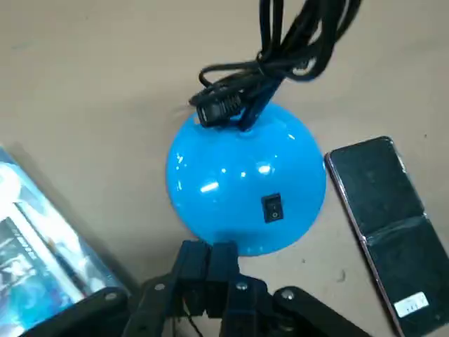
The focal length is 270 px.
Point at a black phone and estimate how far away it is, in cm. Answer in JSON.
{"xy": [385, 210], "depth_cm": 24.7}
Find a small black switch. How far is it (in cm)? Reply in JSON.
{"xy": [273, 207], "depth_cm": 20.7}
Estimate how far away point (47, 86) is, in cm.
23.2
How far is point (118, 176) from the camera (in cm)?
22.3
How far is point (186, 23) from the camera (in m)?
0.271
